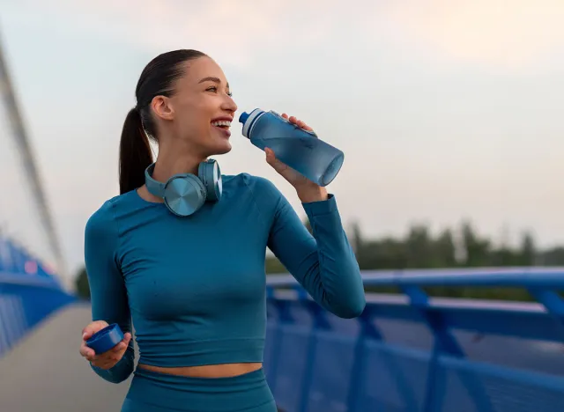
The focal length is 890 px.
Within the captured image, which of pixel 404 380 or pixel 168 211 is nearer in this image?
pixel 168 211

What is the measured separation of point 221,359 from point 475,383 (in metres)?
2.11

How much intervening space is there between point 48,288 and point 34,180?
6671 millimetres

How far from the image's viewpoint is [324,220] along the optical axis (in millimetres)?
1801

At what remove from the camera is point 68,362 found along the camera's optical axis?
37.8 ft

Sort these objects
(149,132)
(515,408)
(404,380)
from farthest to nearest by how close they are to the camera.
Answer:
(404,380) → (515,408) → (149,132)

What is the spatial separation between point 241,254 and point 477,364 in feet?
7.00

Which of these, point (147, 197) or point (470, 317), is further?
point (470, 317)

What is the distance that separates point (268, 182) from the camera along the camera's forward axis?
2.01 meters

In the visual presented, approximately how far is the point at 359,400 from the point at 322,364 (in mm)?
920

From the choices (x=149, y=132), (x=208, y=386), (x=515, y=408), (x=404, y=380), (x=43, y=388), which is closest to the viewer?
(x=208, y=386)

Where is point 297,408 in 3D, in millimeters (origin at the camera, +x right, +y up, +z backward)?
(111, -1456, -6375)

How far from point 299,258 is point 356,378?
11.3ft

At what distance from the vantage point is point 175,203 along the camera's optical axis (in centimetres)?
191

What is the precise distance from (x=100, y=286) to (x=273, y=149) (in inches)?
19.6

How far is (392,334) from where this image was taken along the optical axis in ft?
15.8

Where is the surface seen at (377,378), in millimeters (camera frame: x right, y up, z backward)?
(525, -951, -4887)

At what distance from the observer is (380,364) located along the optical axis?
4.89m

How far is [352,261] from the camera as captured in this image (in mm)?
1832

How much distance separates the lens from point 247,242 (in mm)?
1897

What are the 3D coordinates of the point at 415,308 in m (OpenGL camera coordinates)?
(0.65, -0.50, -4.36)

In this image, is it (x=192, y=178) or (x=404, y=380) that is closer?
(x=192, y=178)

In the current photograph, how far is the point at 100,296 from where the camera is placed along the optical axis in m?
2.01
